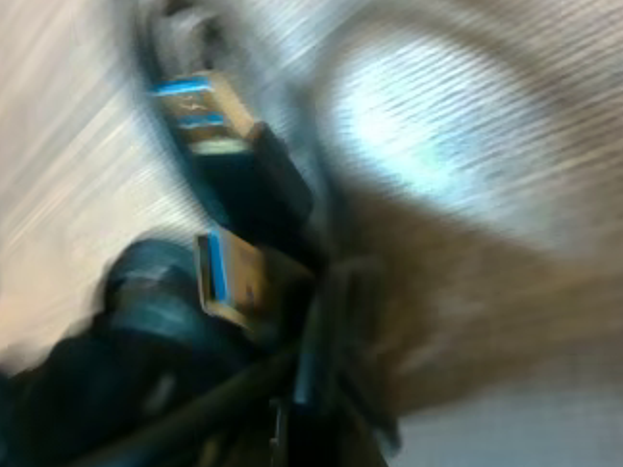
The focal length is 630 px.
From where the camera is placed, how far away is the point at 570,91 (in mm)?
148

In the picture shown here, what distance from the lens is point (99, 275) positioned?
309 mm

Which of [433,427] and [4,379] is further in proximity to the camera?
[433,427]

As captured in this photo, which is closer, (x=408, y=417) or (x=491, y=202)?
(x=491, y=202)

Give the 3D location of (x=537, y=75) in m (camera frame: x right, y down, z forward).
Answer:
(0.056, -0.039, 0.153)

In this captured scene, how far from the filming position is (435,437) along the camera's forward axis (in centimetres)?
18.1

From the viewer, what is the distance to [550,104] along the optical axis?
15.2 centimetres

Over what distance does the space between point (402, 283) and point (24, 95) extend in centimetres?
27.8

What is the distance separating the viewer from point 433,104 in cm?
17.4

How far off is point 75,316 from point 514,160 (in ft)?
0.820

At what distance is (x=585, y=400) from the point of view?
15.1 centimetres

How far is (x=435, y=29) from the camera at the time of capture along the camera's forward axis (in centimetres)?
17.2

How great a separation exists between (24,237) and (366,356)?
0.846 feet

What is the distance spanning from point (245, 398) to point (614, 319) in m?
0.087

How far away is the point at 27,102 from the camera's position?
0.355 metres

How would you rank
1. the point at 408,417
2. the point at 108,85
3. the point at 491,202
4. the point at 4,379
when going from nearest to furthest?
the point at 4,379, the point at 491,202, the point at 408,417, the point at 108,85

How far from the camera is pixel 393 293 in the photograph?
0.188 m

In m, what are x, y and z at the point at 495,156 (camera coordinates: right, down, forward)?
(0.048, -0.020, 0.163)

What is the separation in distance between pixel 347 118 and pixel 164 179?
0.336 feet

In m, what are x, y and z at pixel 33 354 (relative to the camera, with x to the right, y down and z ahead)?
(-0.164, 0.071, 0.369)

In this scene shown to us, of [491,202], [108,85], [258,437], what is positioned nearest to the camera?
[258,437]

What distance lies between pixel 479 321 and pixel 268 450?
0.345 feet

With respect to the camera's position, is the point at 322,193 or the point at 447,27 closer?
the point at 447,27
